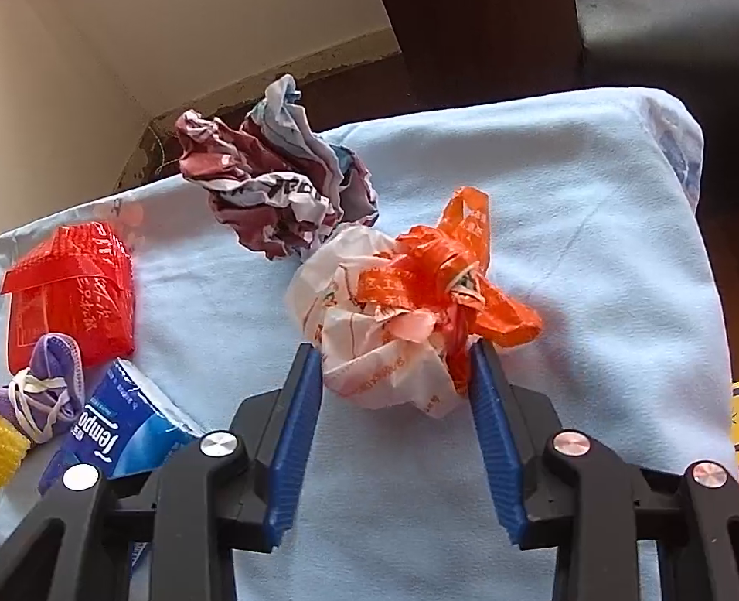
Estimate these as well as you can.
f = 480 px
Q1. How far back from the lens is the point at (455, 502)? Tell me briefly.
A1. The distance between the lens and the point at (455, 502) is 12.8 cm.

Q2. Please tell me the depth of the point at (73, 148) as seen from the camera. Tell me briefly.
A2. The camera sees the point at (73, 148) at a depth of 103.8 cm.

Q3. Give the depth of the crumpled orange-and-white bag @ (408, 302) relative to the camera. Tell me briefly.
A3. The crumpled orange-and-white bag @ (408, 302) sits 12.0 cm from the camera.

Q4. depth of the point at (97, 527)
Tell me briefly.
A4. From the viewpoint of this photo, the point at (97, 527) is 6.4 cm away.

